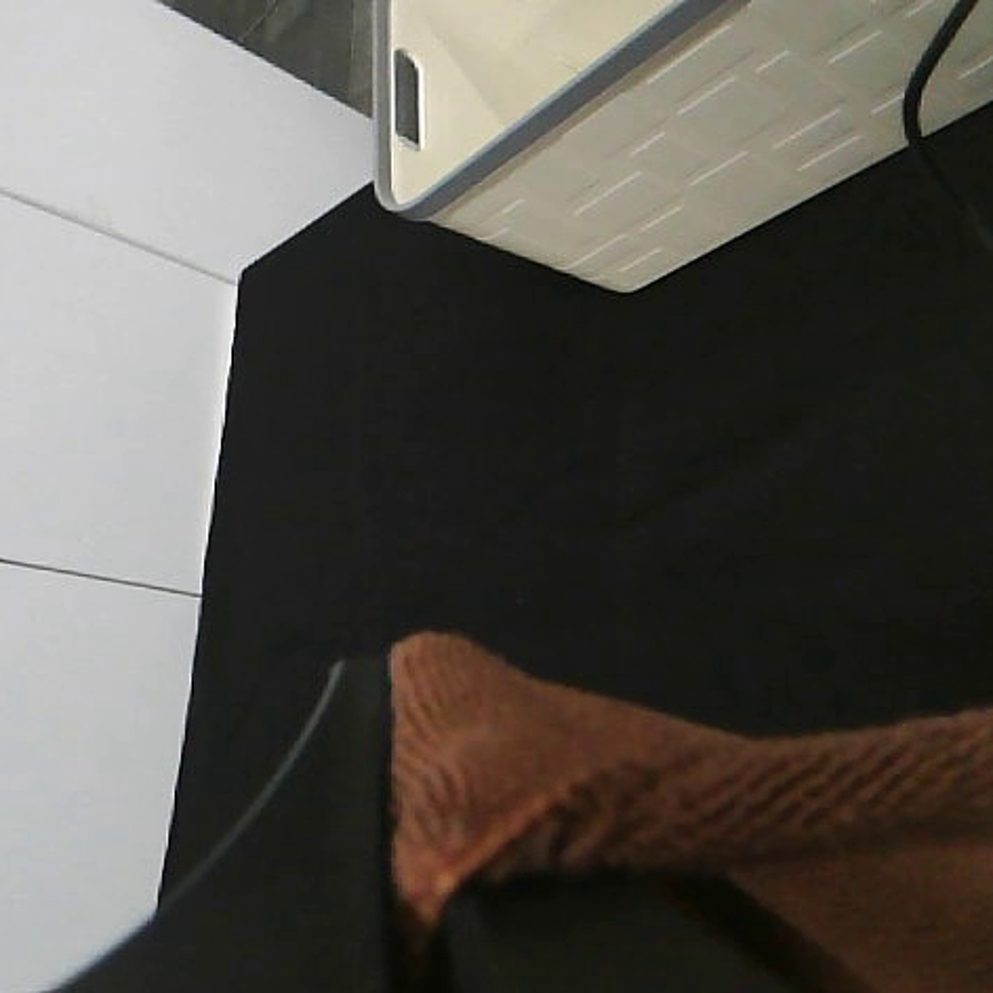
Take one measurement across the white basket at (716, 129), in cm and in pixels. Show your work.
Real size ≈ 32.9 cm
Edge pixels: (379, 145), (903, 145)
Size in pixels = 903 - 379 = 524 px
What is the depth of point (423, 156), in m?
0.738
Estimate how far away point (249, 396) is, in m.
1.170
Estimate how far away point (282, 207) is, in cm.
127.8
